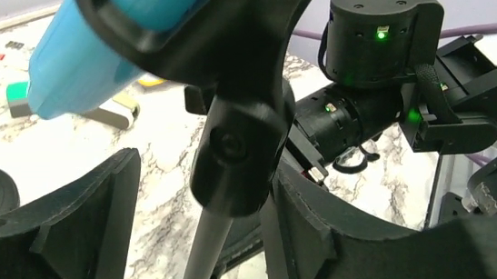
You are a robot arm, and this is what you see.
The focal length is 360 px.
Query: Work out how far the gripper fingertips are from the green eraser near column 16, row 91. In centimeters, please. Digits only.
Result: 41.6
